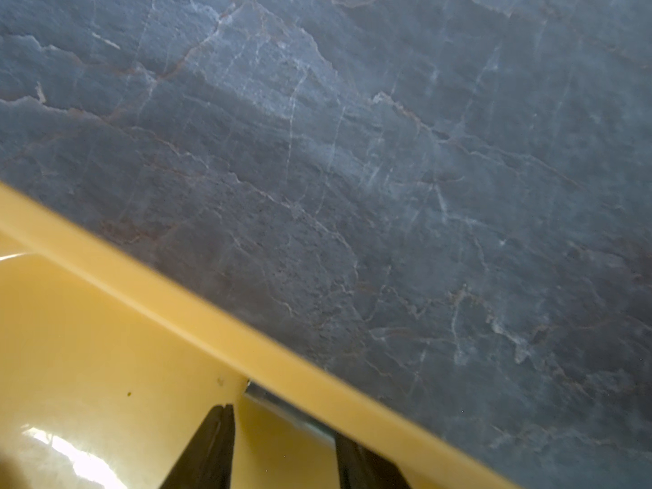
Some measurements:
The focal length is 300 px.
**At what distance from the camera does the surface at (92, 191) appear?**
approximately 10.0 centimeters

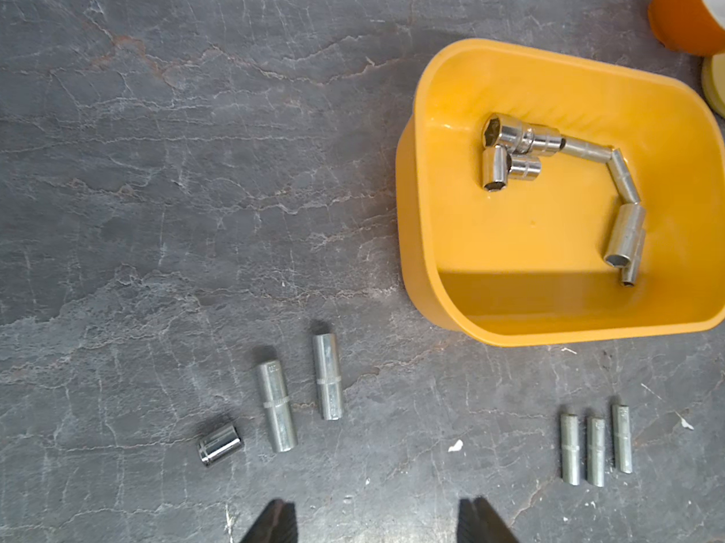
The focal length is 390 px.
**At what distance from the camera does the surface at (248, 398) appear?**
approximately 22.5 centimeters

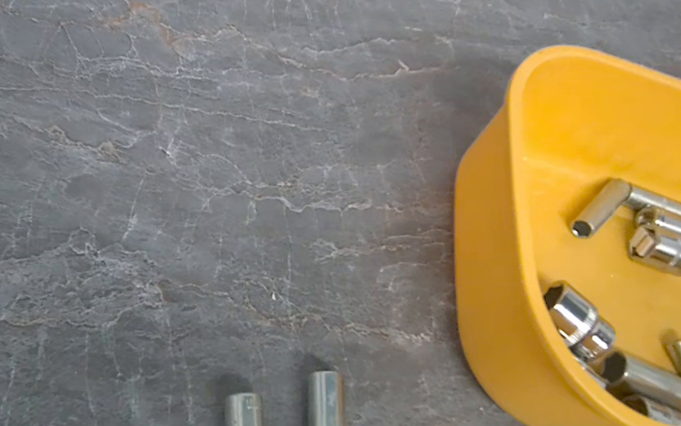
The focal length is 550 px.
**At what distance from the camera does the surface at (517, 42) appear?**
approximately 37.9 centimeters

